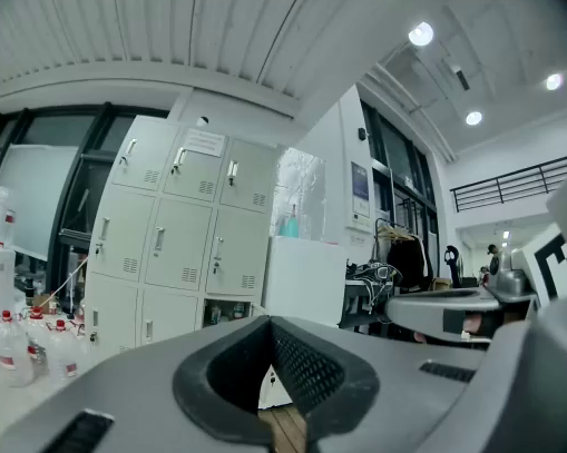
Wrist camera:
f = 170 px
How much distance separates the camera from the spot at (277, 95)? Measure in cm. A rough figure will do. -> 161 centimeters
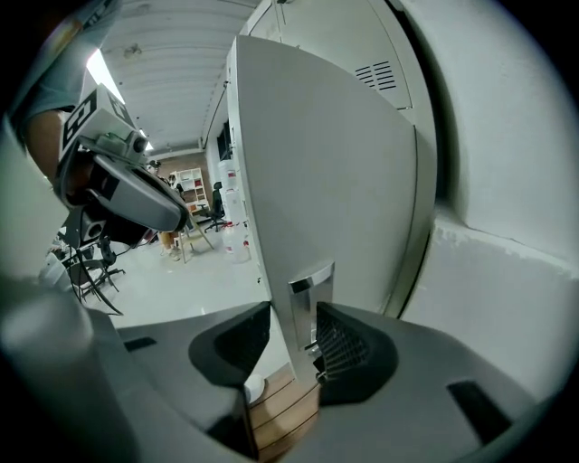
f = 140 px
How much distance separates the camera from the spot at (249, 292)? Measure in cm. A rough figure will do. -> 120 centimeters
